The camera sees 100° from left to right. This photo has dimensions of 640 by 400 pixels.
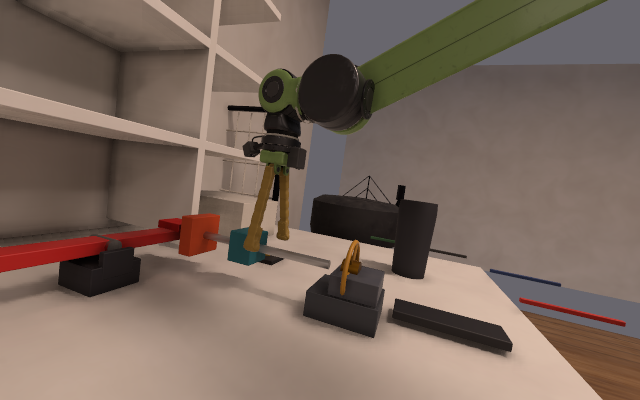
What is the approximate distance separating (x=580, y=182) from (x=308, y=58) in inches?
160.16

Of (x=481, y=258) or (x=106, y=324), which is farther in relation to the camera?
(x=481, y=258)

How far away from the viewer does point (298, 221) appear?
280.2cm

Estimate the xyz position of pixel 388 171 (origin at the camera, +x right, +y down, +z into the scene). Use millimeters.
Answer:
(1167, -486, 4575)

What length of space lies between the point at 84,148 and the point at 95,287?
0.504 m

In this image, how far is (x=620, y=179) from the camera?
3584 mm

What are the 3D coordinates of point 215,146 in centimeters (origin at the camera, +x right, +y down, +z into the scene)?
(-28.9, -14.8, 74.4)

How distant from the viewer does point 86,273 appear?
1.363 ft

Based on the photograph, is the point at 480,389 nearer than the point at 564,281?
Yes

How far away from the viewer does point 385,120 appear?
4.578 meters

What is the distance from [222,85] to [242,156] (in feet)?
0.984

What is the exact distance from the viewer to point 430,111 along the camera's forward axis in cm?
434.2

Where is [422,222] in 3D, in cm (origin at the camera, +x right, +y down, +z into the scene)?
(27.2, 6.0, 71.4)

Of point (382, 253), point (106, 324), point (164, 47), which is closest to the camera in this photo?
point (106, 324)

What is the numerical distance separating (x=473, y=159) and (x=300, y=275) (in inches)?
170.89

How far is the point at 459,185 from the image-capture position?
4.221m

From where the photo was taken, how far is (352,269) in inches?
17.87

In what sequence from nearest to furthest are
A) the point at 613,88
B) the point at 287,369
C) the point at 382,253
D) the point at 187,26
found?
the point at 287,369 → the point at 187,26 → the point at 382,253 → the point at 613,88

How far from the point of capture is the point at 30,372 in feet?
0.871

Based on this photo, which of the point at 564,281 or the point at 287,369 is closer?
the point at 287,369

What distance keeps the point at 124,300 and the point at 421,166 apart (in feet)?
14.751

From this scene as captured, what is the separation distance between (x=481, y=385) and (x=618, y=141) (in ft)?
16.683

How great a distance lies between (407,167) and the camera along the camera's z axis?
176.09 inches
